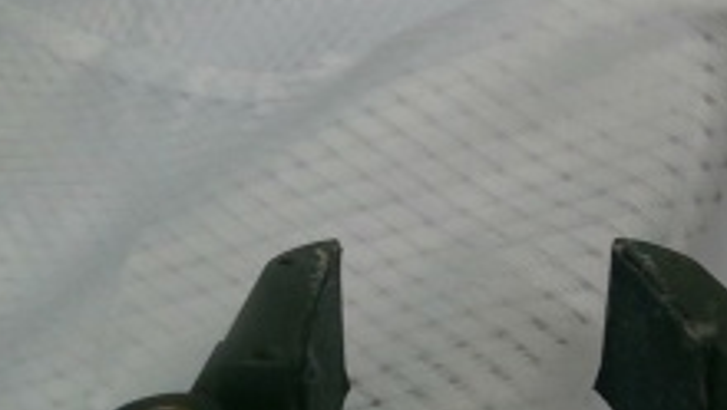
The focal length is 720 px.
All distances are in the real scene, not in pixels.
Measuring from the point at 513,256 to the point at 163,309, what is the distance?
8.7 centimetres

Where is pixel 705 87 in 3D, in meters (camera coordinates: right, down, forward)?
(0.081, -0.028, 0.166)

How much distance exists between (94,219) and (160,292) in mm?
46

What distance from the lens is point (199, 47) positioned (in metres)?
0.25

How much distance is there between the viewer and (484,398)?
0.14 meters

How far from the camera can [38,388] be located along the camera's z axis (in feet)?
0.61

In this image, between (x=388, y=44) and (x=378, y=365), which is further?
(x=388, y=44)

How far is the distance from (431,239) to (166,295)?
68mm

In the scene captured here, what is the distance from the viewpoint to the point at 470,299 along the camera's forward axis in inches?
6.07

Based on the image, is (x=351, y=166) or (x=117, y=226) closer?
(x=351, y=166)

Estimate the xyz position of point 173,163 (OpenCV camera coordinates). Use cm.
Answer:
(-5.5, -1.1, 21.9)

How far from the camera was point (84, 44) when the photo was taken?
0.26m

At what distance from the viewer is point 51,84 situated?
258mm

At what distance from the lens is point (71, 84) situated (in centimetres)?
25.4

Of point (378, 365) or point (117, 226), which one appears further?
point (117, 226)

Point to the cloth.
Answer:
[464, 213]

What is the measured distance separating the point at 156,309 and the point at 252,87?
0.261 feet

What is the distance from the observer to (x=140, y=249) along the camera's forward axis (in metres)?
0.19
